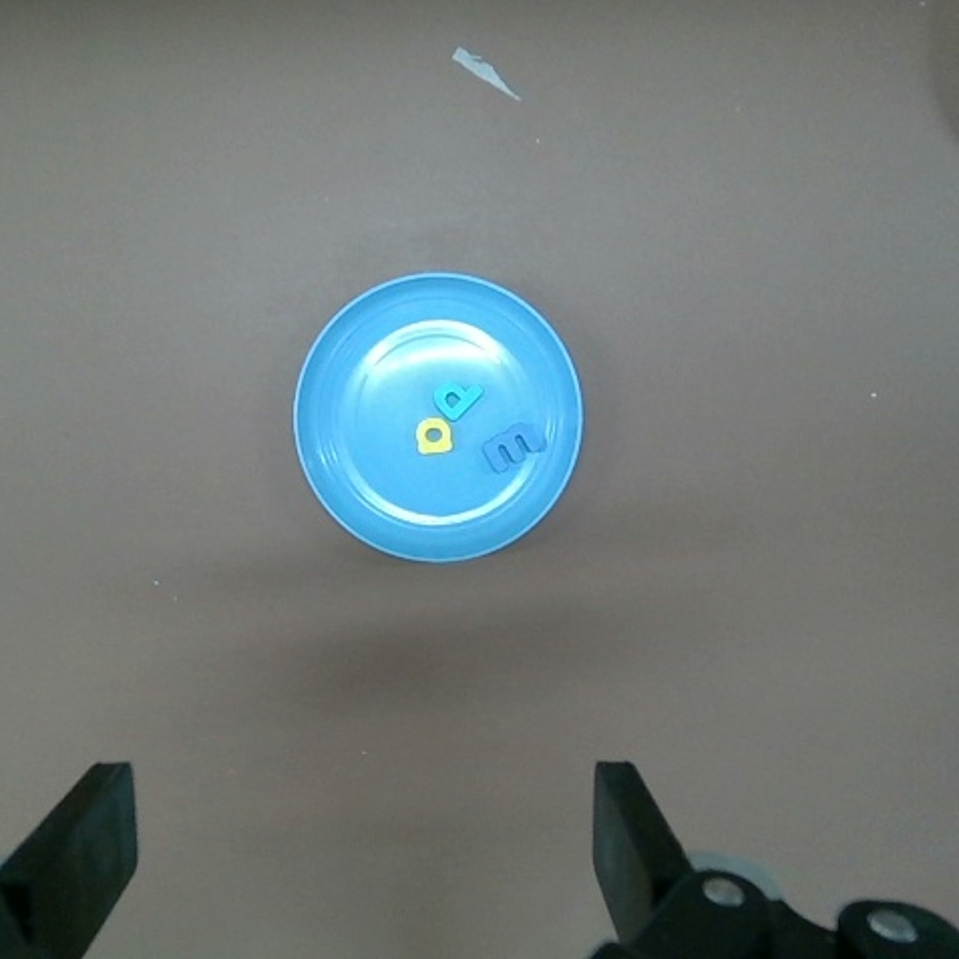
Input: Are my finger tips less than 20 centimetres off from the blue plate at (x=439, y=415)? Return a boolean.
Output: false
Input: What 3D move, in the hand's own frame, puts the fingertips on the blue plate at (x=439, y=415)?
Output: 2.6 centimetres to the right, 7.7 centimetres up, 39.4 centimetres forward
